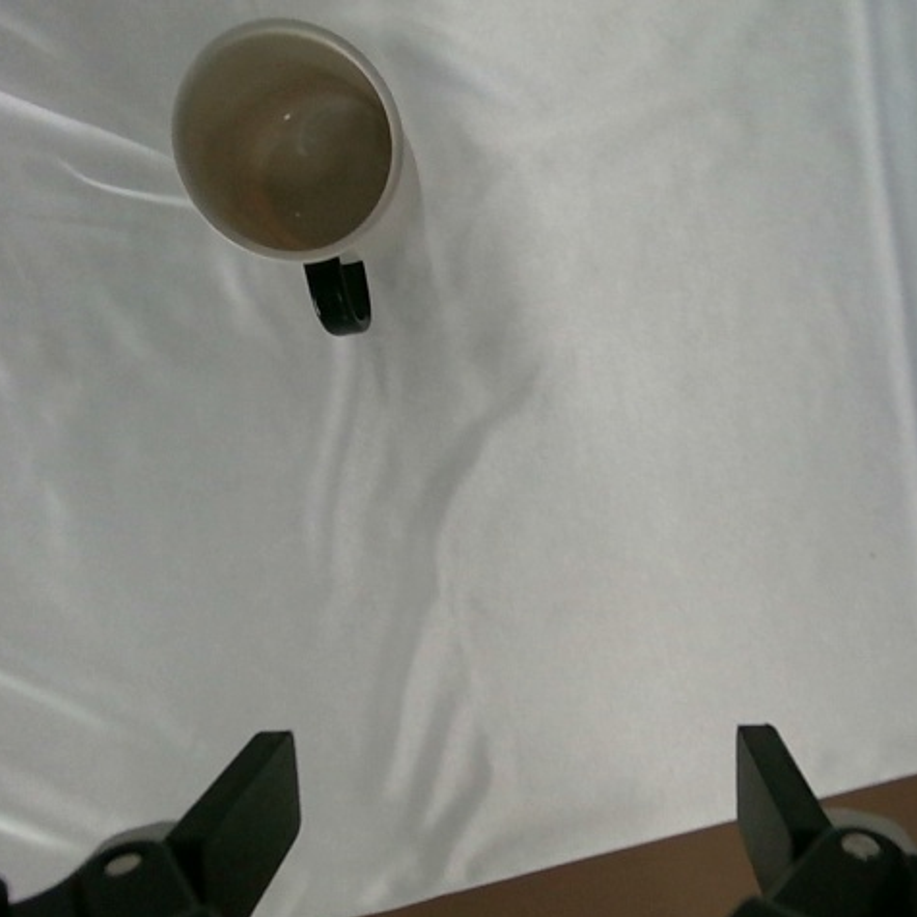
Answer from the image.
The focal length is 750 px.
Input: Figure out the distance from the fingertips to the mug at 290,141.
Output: Roughly 33.4 cm.
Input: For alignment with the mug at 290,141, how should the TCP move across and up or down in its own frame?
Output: Left 12.7 cm / up 19.8 cm.
